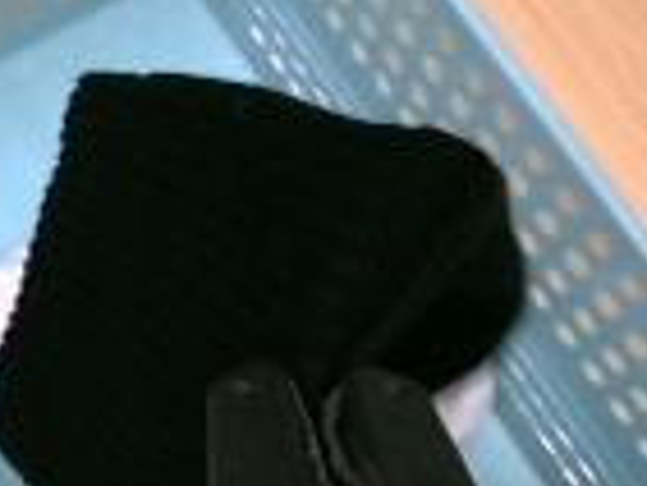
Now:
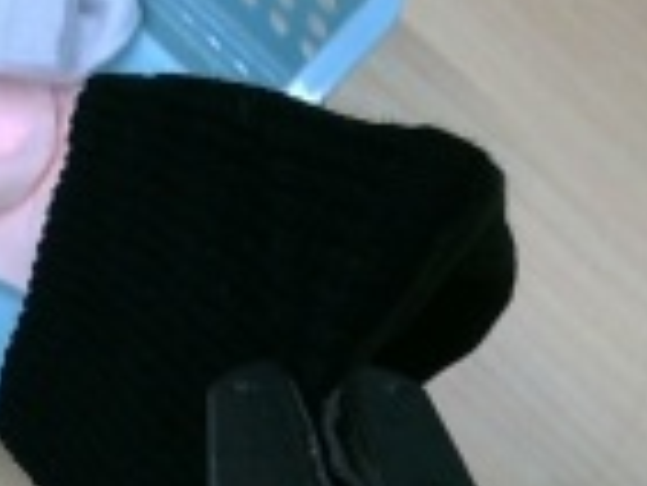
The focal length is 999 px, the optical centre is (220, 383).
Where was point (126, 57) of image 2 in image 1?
[467, 435]
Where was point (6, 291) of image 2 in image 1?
out of view
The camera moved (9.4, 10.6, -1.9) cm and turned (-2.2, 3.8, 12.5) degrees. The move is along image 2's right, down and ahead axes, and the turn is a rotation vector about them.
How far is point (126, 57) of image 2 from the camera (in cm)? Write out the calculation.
Same point in image 1: (467, 435)
Lens distortion: small
Without the rotation = (467, 435) rotated by (2.2, -3.8, -12.5) degrees = (399, 350)
Parallax in y = 350 - 57 = 293 px
Pixels from centre = 350 - 383 = -33 px
Depth = (focal length * move down - pixels from centre * move ahead) / parallax = (999 * 10.6 - (-33) * (-1.9)) / 293 = (10589.4 - 62.7) / 293 = 10526.7 / 293 = 35.9 cm
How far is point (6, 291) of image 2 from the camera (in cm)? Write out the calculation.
Same point in image 1: out of view, so can't triangulate
Estimated depth ≈ 34.2 cm
